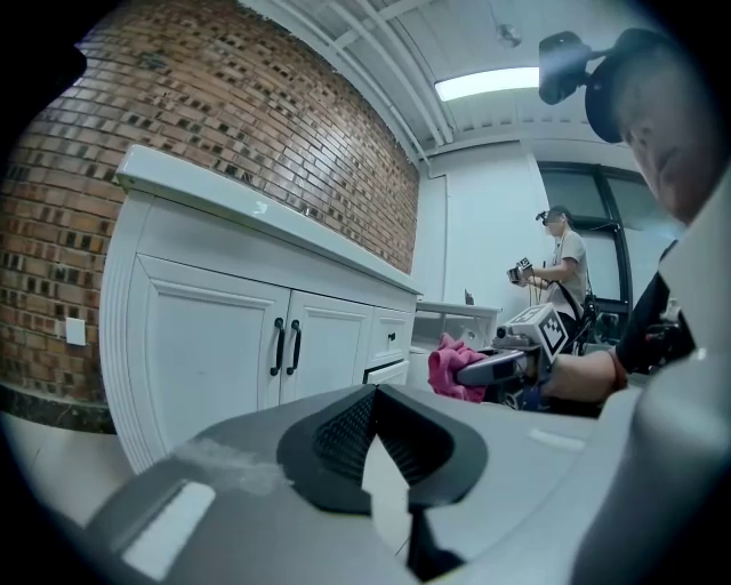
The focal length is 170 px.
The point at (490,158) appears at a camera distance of 151.2cm.
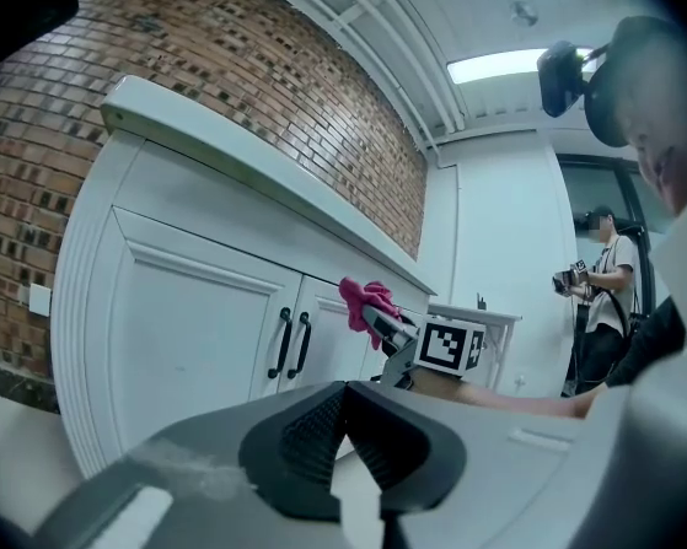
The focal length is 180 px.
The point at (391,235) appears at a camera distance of 141.9cm.
